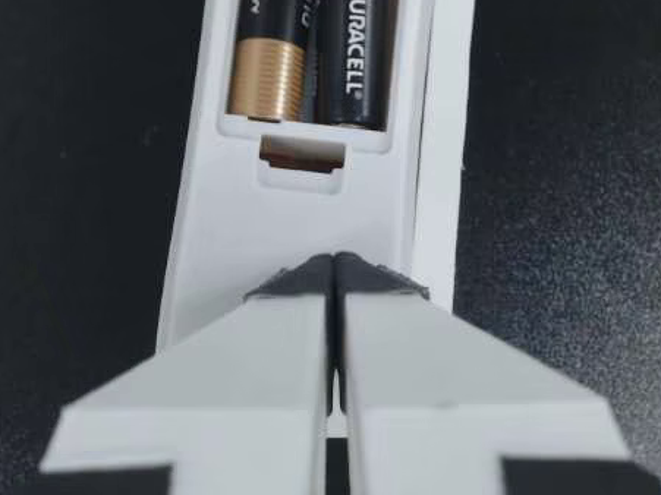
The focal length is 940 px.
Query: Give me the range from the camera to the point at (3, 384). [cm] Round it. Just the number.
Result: 20
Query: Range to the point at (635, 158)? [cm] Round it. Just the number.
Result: 20
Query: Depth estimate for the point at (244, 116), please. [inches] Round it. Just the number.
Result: 7
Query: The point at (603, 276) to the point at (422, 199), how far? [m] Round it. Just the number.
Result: 0.04
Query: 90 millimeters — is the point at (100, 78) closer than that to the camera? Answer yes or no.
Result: No
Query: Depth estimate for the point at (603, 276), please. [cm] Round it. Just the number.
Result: 20
